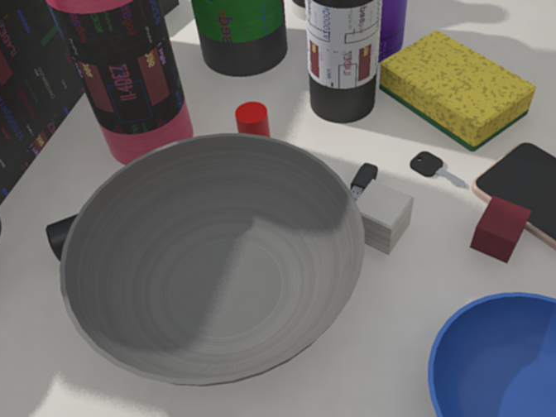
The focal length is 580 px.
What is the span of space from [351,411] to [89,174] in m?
0.297

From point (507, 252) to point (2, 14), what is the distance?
1.370 feet

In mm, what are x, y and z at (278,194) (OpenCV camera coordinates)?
(0, -11, 439)

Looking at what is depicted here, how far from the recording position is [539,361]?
1.197 feet

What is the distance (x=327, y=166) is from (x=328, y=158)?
9.1 cm

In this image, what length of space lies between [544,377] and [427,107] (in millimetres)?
243

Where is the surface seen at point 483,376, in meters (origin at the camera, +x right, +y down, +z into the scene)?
(0.128, 0.105, 0.362)

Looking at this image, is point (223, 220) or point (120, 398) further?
point (223, 220)

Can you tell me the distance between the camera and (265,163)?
0.437m

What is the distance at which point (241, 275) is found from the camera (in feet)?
1.388

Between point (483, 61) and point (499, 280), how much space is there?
8.28 inches

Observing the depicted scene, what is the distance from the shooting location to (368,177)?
46.2 centimetres

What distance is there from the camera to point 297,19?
62.9 cm

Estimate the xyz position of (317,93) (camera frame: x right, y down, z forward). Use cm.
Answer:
(3.4, -10.1, 50.8)

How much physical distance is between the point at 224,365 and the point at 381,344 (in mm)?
104

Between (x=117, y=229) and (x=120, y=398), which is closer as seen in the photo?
(x=120, y=398)

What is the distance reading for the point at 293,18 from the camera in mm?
631

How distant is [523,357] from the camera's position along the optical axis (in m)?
0.367

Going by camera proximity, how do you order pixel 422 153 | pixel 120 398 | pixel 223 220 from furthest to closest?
pixel 422 153
pixel 223 220
pixel 120 398

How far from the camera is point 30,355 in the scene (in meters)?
0.401

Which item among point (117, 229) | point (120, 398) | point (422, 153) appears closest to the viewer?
point (120, 398)

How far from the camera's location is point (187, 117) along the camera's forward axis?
505 mm
